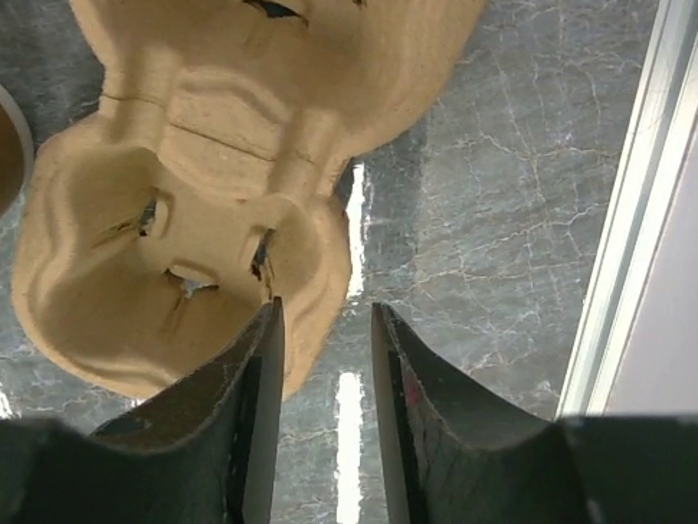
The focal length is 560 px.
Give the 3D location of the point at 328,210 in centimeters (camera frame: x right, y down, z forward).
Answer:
(-0.6, -1.5, 16.8)

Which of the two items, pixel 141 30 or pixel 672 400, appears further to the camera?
pixel 672 400

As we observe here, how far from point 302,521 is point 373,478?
2.09 inches

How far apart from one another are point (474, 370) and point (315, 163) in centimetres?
14.0

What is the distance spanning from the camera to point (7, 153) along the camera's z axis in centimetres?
18.7

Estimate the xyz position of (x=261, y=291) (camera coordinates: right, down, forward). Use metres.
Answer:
(-0.035, 0.012, 0.224)

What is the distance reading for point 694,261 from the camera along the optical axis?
225 millimetres

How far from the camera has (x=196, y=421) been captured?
7.6cm

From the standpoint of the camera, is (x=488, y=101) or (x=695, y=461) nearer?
(x=695, y=461)

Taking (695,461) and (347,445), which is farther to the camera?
(347,445)

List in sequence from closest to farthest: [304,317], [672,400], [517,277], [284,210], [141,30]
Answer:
1. [141,30]
2. [304,317]
3. [284,210]
4. [517,277]
5. [672,400]

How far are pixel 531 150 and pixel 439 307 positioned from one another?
0.076 metres

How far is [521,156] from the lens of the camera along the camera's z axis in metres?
0.208

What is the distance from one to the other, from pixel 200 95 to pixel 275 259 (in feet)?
0.247

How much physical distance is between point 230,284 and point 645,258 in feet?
0.548

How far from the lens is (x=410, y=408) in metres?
0.084

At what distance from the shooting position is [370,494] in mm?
303

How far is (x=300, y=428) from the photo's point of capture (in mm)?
280

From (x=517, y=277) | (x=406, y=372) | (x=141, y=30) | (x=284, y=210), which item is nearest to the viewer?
(x=406, y=372)

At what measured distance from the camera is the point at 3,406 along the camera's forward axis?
277 mm

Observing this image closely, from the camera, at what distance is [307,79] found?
16.3cm

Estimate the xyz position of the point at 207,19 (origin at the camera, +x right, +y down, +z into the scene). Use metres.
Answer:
(-0.043, -0.073, 0.165)

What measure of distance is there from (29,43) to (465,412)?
0.639 feet
